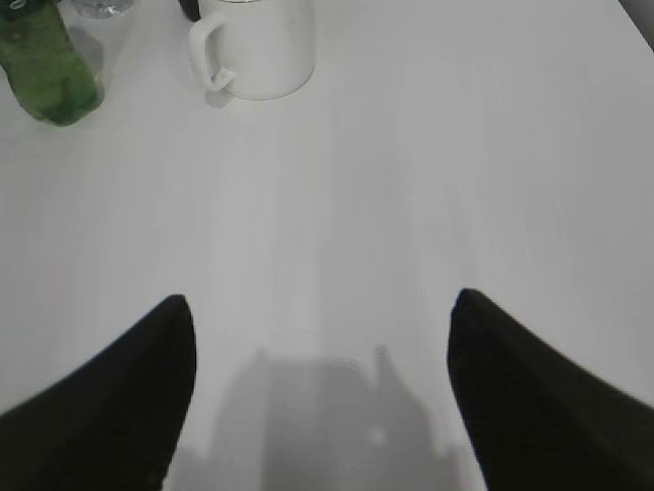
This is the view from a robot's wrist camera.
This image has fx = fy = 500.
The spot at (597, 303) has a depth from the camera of 12 inches.
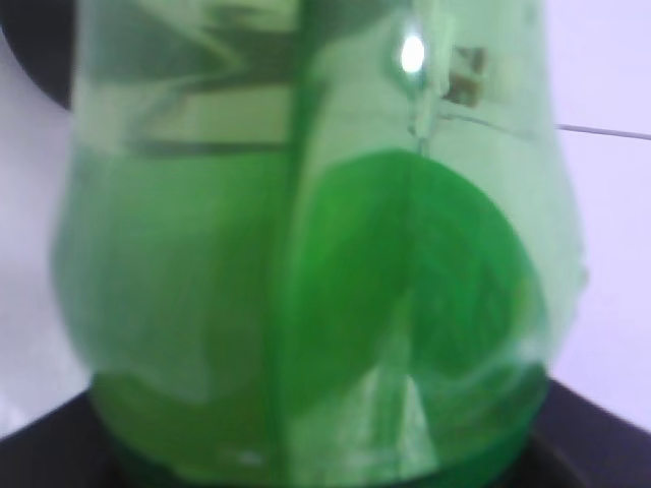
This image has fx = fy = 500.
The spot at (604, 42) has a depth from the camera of 12 inches.
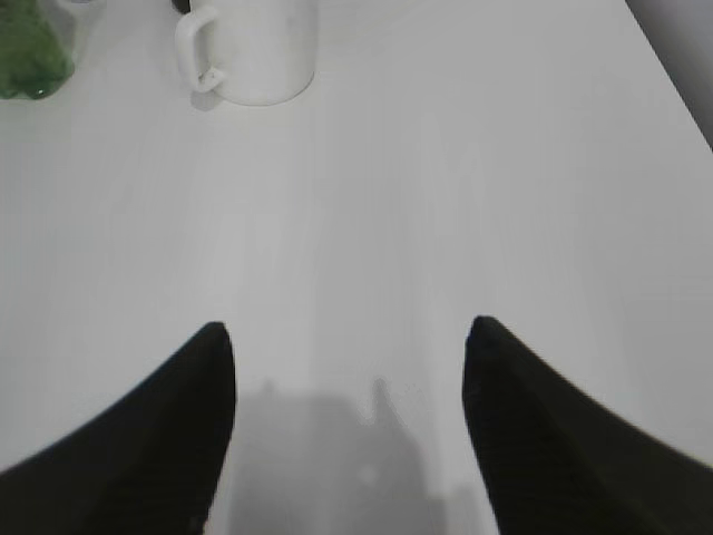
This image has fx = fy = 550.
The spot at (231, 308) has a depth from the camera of 12 inches.
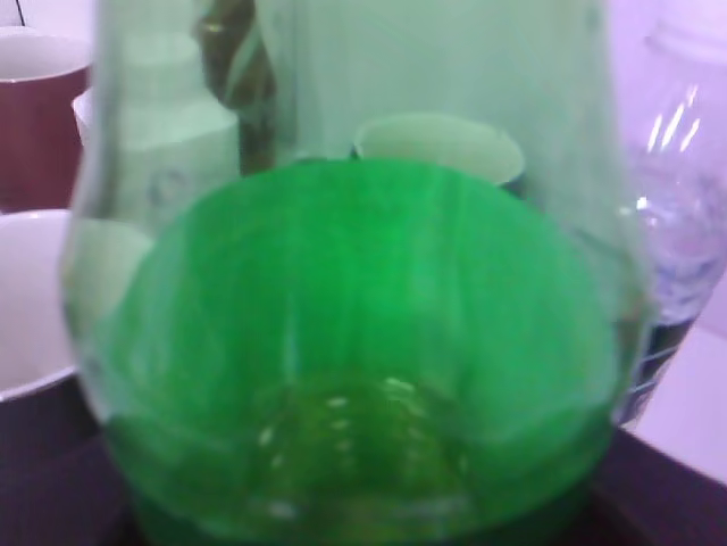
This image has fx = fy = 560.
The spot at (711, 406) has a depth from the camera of 11 inches.
